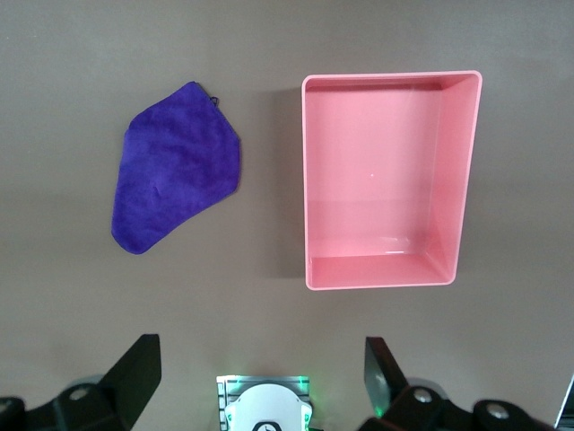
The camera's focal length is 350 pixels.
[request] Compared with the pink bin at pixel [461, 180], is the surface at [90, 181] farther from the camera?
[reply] yep
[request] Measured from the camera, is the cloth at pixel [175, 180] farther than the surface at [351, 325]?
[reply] nope
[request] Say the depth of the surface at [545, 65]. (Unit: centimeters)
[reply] 54.6 centimeters
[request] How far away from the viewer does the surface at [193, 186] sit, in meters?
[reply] 0.590 meters
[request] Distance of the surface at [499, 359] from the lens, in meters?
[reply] 0.733 meters
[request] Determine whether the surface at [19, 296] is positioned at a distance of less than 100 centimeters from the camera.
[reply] yep
